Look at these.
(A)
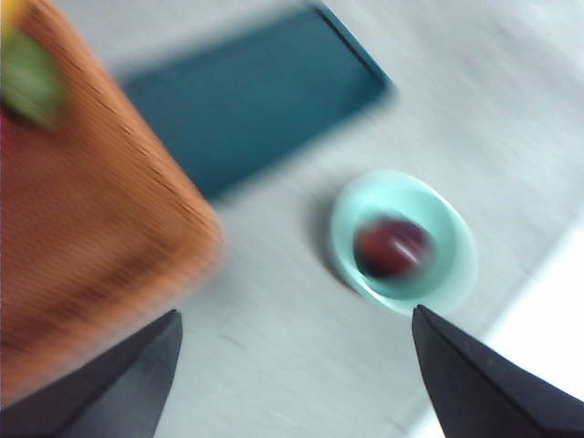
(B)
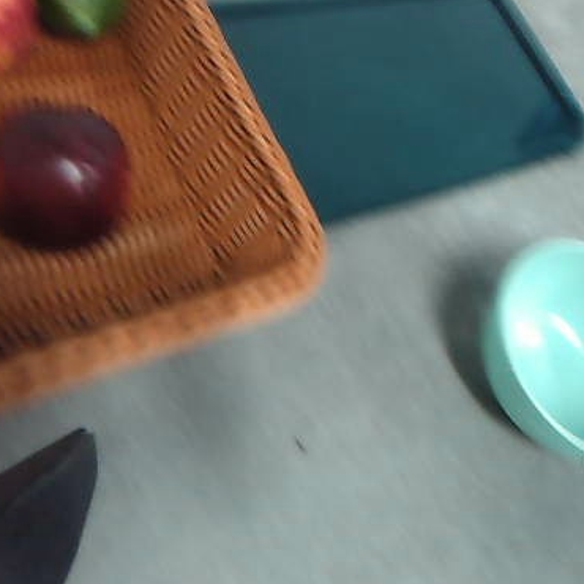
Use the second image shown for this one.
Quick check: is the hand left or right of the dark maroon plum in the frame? right
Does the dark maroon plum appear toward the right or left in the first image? right
